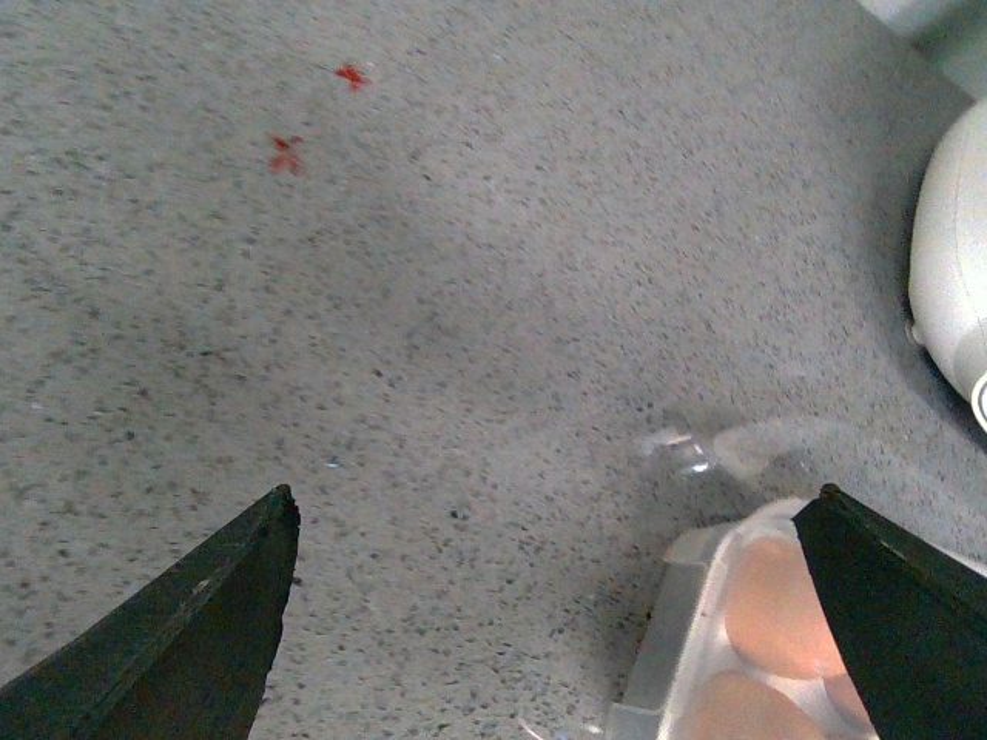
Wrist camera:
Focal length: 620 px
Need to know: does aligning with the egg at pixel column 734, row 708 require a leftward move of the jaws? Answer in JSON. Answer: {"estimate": false}
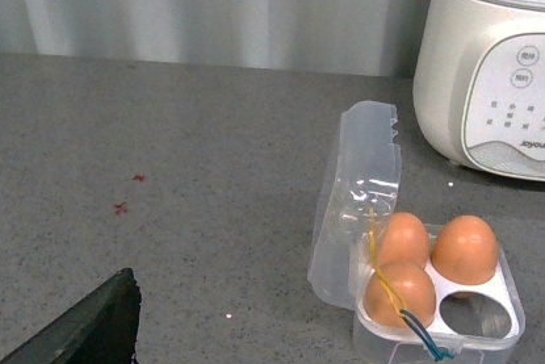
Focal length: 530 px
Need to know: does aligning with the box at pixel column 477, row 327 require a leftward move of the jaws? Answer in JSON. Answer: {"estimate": false}
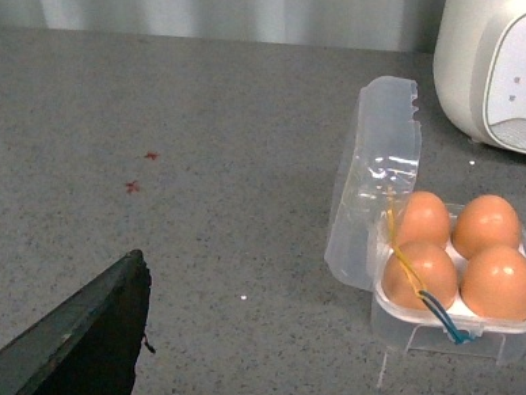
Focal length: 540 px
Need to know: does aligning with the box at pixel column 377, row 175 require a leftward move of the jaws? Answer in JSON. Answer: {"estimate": false}
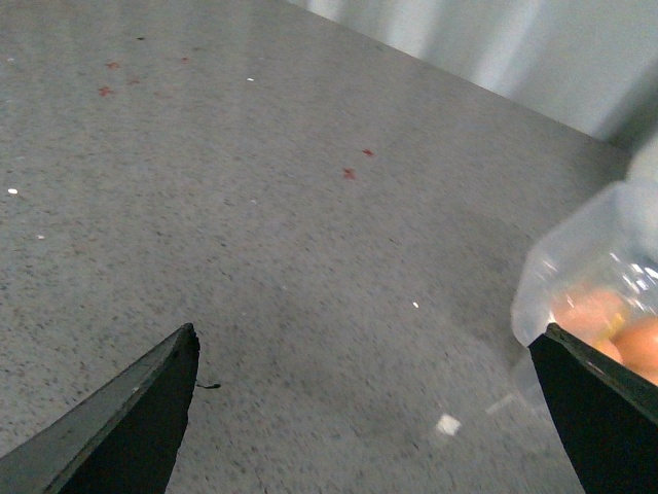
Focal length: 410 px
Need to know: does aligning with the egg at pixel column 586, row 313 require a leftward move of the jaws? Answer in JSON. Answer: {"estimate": false}
